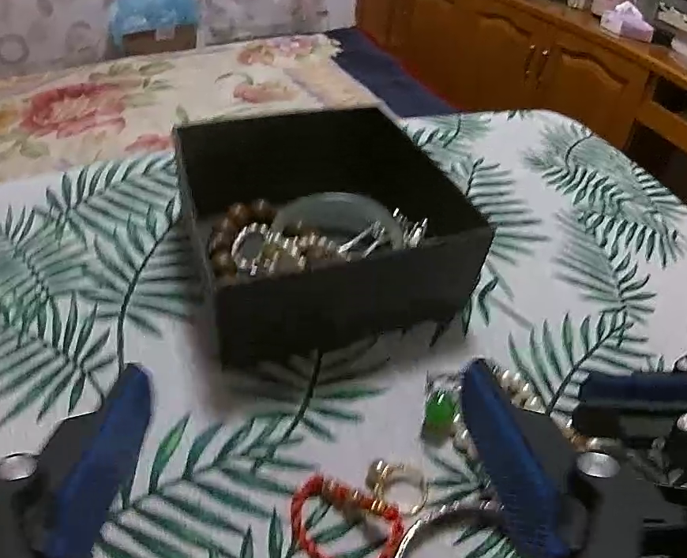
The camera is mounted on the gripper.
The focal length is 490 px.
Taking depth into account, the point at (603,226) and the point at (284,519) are 29.7 centimeters apart.
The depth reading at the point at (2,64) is 148.5 centimeters.
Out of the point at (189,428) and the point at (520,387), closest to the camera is the point at (189,428).
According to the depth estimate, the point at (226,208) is 28.5 centimeters from the camera.
